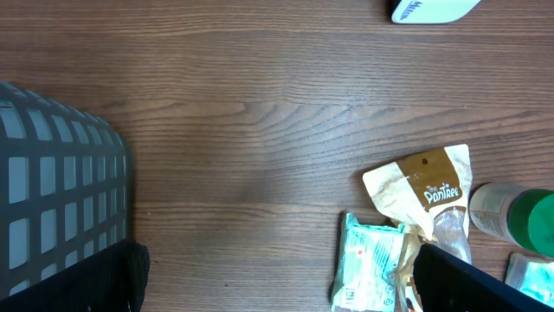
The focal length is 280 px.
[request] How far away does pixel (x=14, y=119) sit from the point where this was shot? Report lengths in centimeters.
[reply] About 15.7 cm.
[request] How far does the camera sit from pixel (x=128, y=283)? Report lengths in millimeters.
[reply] About 88 mm.
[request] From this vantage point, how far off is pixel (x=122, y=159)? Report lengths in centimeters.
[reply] About 29.8 cm.
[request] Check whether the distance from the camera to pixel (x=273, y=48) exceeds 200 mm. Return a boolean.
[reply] True
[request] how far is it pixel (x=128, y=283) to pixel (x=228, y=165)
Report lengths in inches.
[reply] About 10.2 in.
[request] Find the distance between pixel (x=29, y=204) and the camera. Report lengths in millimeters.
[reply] About 163 mm.
